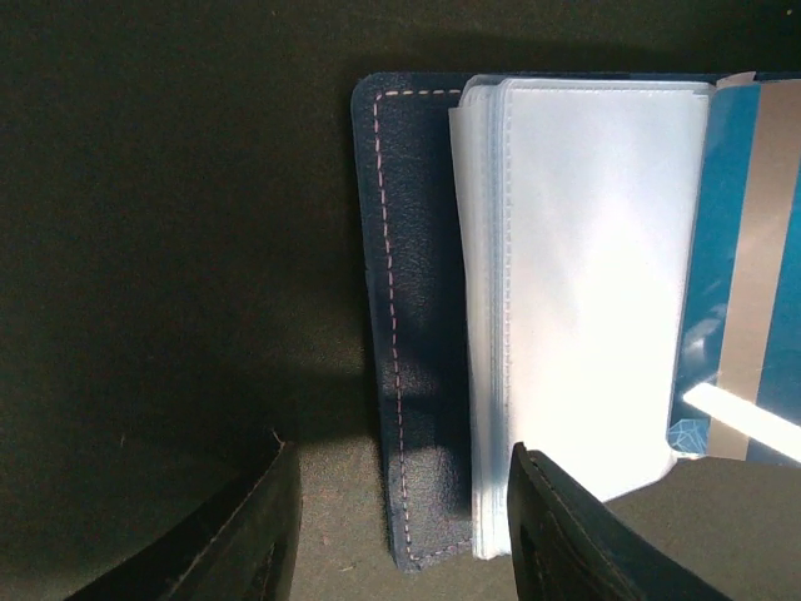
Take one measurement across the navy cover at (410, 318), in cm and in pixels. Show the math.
True size ≈ 10.8 cm
Endpoints: (409, 74), (413, 571)
Size in pixels = √((413 − 409)² + (571 − 74)²) = 497 px
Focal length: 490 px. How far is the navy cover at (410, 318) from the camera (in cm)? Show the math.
Distance from the camera = focal length × true size ÷ size in pixels = 490 × 10.8 ÷ 497 = 10.6 cm
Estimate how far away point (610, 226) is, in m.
0.103
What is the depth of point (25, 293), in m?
0.075
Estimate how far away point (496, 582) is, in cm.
12.8
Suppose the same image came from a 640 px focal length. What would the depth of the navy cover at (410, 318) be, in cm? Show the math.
Distance from the camera = focal length × true size ÷ size in pixels = 640 × 10.8 ÷ 497 = 13.9 cm
